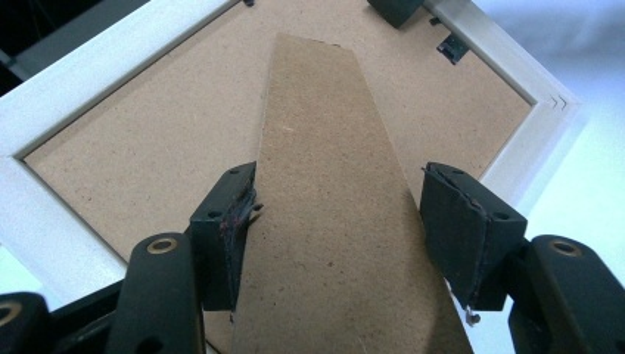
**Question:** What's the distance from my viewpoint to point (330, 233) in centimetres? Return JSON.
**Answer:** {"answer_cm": 8.5}

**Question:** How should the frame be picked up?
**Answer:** Grip it gently by its rigid outer edge and keep it level, in case it holds glass.

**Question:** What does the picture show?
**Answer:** It shows the back of a picture frame with a brown board stand, seen between two black gripper fingers.

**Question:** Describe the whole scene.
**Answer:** A light-coloured frame with a brown backing board lies at an angle, its tapered brown stand pointing away from the camera. Black gripper fingers reach in from the left and right on either side of the stand. The surface to the right is pale and bluish, while the top left corner is dark.

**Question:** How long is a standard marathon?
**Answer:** About 42.2 kilometres

